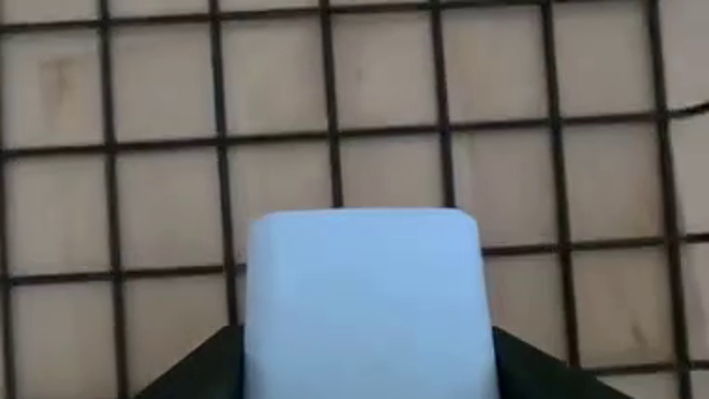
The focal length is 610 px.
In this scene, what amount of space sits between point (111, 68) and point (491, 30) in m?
0.090

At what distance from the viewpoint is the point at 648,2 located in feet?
0.513

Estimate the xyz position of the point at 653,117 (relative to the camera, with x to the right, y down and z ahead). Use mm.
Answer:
(71, -19, 153)

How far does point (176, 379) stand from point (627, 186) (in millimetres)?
118

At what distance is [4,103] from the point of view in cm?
13.5

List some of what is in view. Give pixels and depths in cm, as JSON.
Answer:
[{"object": "white cube", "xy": [363, 356], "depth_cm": 9.2}]

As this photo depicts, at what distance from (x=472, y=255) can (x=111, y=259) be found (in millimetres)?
82

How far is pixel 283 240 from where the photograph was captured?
100 mm

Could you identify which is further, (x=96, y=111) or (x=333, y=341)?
(x=96, y=111)

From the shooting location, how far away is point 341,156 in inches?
5.64

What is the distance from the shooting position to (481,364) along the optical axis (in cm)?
9.2

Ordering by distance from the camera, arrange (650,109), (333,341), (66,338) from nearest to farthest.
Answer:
(333,341) < (66,338) < (650,109)

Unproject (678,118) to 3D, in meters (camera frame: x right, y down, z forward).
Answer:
(0.077, -0.019, 0.154)

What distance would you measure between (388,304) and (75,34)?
0.099 m

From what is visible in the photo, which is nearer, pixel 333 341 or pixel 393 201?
pixel 333 341

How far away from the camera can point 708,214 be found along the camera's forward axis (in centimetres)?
15.2

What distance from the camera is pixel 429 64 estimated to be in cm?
14.8

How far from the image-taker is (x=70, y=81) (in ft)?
0.451
